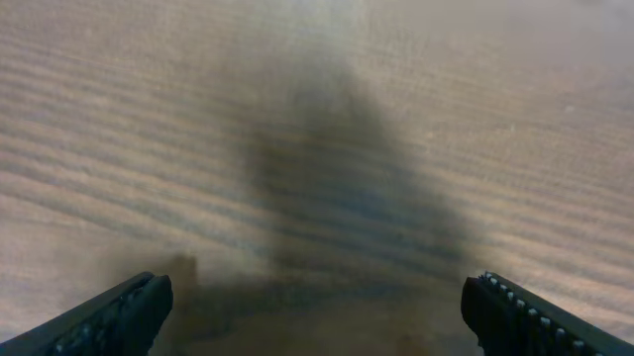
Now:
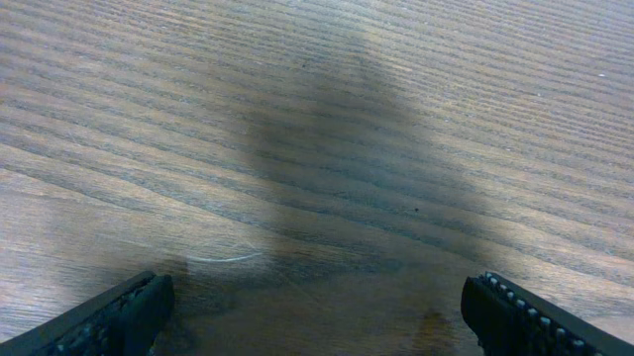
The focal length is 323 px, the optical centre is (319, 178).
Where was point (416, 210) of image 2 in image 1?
[401, 236]
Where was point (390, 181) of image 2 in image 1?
[377, 209]
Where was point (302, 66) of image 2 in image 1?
[295, 101]
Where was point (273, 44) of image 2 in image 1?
[268, 81]
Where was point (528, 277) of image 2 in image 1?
hidden
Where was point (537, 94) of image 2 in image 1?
[511, 127]
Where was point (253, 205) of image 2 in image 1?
[248, 232]
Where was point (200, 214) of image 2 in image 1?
[198, 240]
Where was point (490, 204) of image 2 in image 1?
[470, 230]
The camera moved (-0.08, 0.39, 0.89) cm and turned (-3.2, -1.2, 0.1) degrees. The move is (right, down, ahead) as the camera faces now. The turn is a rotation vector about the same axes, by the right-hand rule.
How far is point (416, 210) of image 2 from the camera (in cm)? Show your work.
Match in image 1: (401, 236)
Lens distortion: small
Without the rotation = (401, 236) rotated by (3.2, 1.2, -0.1) degrees = (408, 218)
Shift in x = 408 − 416 = -8 px, too small to triangulate
Depth ≈ 11.8 cm
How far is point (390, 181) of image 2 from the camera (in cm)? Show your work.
Match in image 1: (377, 209)
Lens distortion: small
Without the rotation = (377, 209) rotated by (3.2, 1.2, -0.1) degrees = (384, 191)
Shift in y = 191 − 181 = 10 px
Pixels from centre = 191 − 178 = 13 px
Depth = (focal length × move down − pixels from centre × move ahead) / shift = (323 × 0.39 − 13 × 0.89) / 10 = (125.97 − 11.57) / 10 = 114.4 / 10 = 11.4 cm
